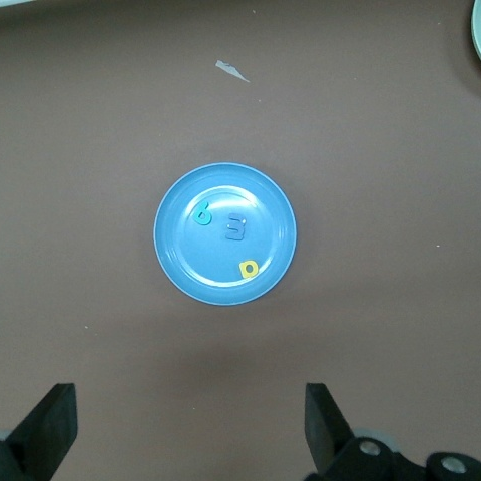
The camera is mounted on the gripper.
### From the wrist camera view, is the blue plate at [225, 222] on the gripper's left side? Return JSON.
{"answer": false}

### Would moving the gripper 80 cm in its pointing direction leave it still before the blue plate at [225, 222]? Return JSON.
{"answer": false}

